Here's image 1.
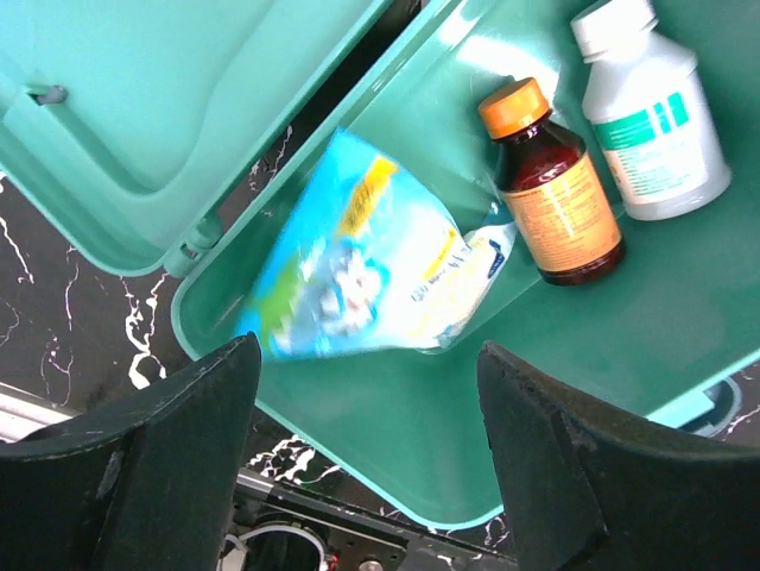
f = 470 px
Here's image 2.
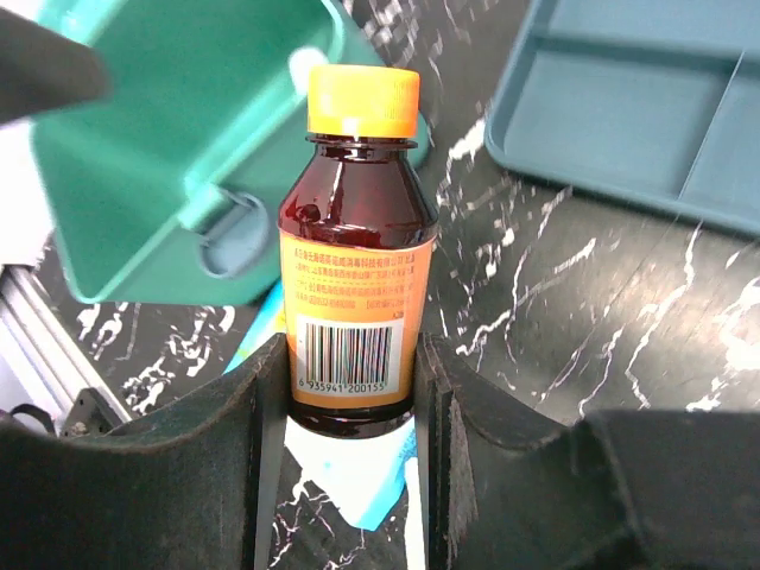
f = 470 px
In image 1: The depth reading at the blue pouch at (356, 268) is 18.2 centimetres.
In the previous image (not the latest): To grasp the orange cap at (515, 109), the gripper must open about 2.7 centimetres.
